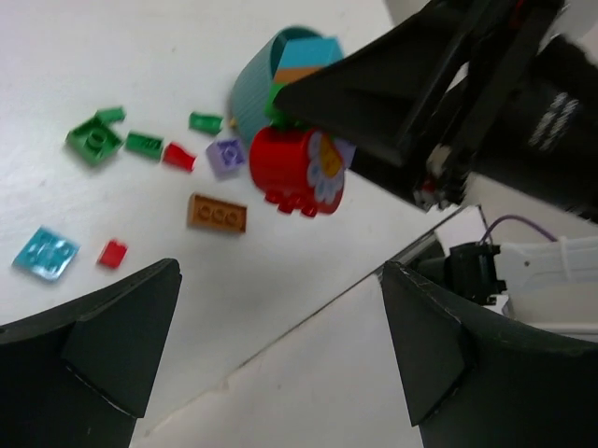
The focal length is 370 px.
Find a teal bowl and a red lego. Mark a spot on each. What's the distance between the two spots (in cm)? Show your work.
Teal bowl: pixel (254, 81), depth ≈ 37.2 cm
Red lego: pixel (115, 251), depth ≈ 31.1 cm
Gap in the image plane ≈ 20.3 cm
Depth gap = 37.2 − 31.1 = 6.1 cm
Total distance = √(gap in the image plane² + depth gap²) = √(20.3² + 6.1²) = 21.2 cm
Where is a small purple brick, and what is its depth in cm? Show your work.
Position in the image: (227, 158)
Edge pixels: (221, 140), (232, 173)
Apparent size = √((232 − 221)² + (173 − 140)²) = 35 px
True size ≈ 3.7 cm
Depth = focal length × true size ÷ apparent size = 370 × 3.7 ÷ 35 = 39.1 cm
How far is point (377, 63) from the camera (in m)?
0.169
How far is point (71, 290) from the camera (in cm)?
29.7
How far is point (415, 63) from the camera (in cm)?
16.1
